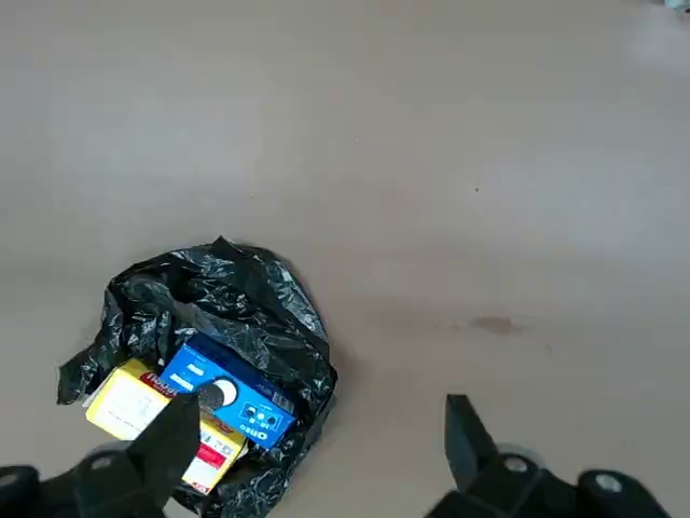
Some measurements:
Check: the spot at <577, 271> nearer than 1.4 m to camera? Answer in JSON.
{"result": true}
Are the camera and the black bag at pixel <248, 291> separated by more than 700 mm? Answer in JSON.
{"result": false}
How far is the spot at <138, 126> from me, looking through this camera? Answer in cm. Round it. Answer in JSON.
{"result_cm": 54}
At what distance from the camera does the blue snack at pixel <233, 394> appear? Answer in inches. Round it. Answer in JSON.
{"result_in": 21}
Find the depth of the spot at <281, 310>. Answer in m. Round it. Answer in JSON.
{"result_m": 0.51}
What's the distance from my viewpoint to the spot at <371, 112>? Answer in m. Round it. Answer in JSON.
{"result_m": 0.54}
